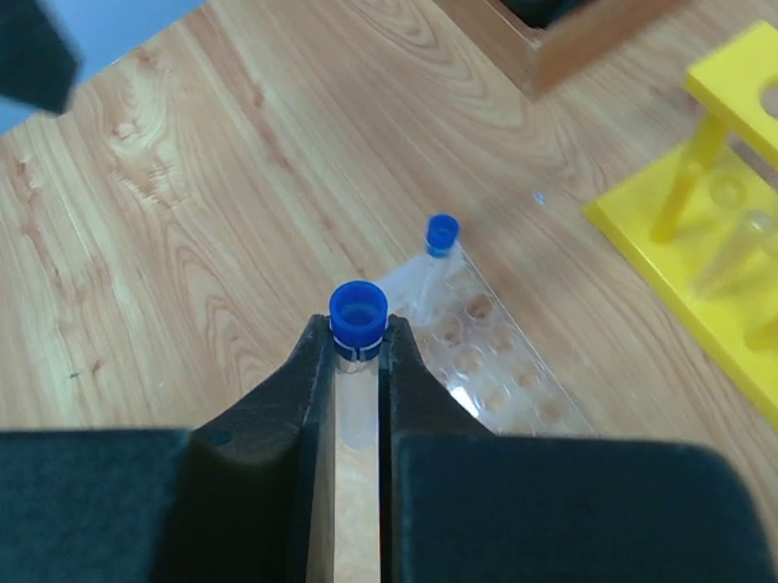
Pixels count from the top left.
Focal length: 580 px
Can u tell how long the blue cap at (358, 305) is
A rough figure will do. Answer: 17 millimeters
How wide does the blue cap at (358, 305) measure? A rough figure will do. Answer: 12 millimeters
